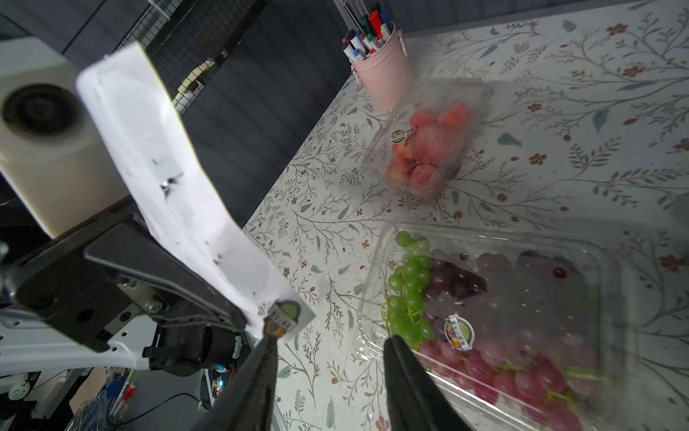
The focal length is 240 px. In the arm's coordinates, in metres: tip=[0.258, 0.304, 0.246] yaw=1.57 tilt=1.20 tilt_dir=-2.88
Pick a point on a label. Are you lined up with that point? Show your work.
Label: pixel (458, 332)
Going straight down, the gripper lands at: (454, 385)
Gap right in the picture ~ 0.024 m
Gap up in the picture ~ 0.028 m
Picture right, in the arm's axes = (cos(yaw), sin(yaw)) = (cos(1.57), sin(1.57)) = (0.001, 1.000)
Picture up, in the arm's axes = (-sin(yaw), cos(yaw)) = (-1.000, 0.001)
Move = gap right * picture right + gap up * picture up = 0.024 * (0.001, 1.000) + 0.028 * (-1.000, 0.001) = (-0.028, 0.024) m
Goal = tip + move = (0.258, 0.304) + (-0.028, 0.024) = (0.230, 0.328) m
Distance to move = sqrt((-0.028)**2 + 0.024**2) = 0.037 m
Lined up (within 0.02 m)? 0.037 >= 0.02, so no
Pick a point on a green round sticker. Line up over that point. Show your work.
Green round sticker: pixel (285, 315)
Going straight down, the gripper lands at: (454, 385)
Gap right in the picture ~ -0.021 m
Gap up in the picture ~ 0.013 m
Picture right, in the arm's axes = (cos(yaw), sin(yaw)) = (cos(1.57), sin(1.57)) = (0.001, 1.000)
Picture up, in the arm's axes = (-sin(yaw), cos(yaw)) = (-1.000, 0.001)
Move = gap right * picture right + gap up * picture up = -0.021 * (0.001, 1.000) + 0.013 * (-1.000, 0.001) = (-0.013, -0.021) m
Goal = tip + move = (0.258, 0.304) + (-0.013, -0.021) = (0.245, 0.283) m
Distance to move = sqrt((-0.013)**2 + (-0.021)**2) = 0.025 m
Lined up to begin with (within 0.02 m)? 0.025 >= 0.02, so no
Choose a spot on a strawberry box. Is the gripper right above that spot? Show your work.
Strawberry box: pixel (428, 138)
Going straight down, the gripper lands at: (454, 385)
Gap right in the picture ~ 0.049 m, after correcting for the viewing angle (in raw pixels, the point is left of the landing spot)
Gap up in the picture ~ 0.256 m
Picture right, in the arm's axes = (cos(yaw), sin(yaw)) = (cos(1.57), sin(1.57)) = (0.001, 1.000)
Picture up, in the arm's axes = (-sin(yaw), cos(yaw)) = (-1.000, 0.001)
Move = gap right * picture right + gap up * picture up = 0.049 * (0.001, 1.000) + 0.256 * (-1.000, 0.001) = (-0.256, 0.049) m
Goal = tip + move = (0.258, 0.304) + (-0.256, 0.049) = (0.002, 0.353) m
Distance to move = sqrt((-0.256)**2 + 0.049**2) = 0.261 m
Lined up (within 0.02 m)? 0.261 >= 0.02, so no
